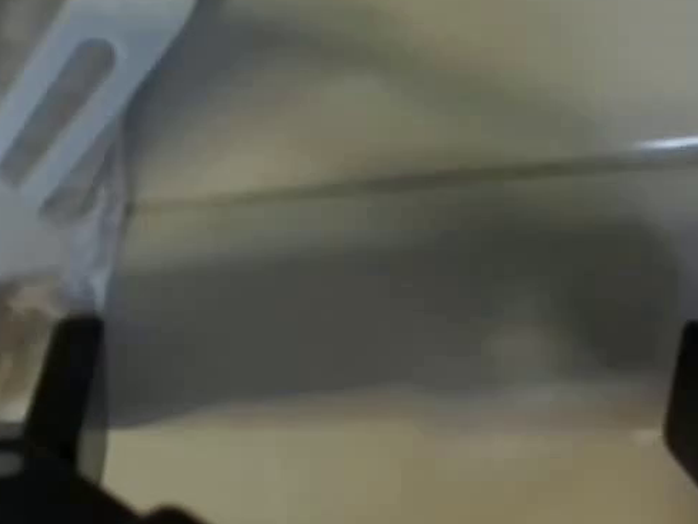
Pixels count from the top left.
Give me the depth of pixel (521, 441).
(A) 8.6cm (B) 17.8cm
(B) 17.8cm
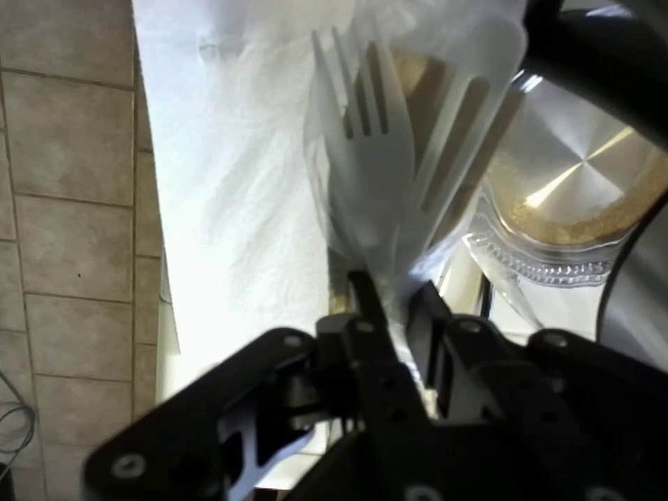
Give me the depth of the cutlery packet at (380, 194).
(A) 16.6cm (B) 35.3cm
(A) 16.6cm
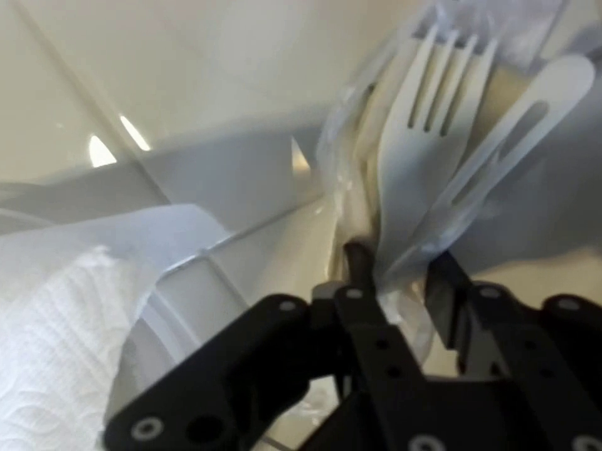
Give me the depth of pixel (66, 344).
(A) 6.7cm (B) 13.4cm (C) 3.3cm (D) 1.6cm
(B) 13.4cm
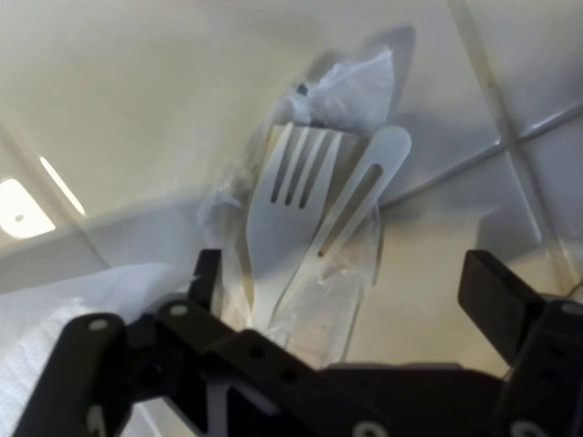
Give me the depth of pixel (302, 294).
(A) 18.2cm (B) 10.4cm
(A) 18.2cm
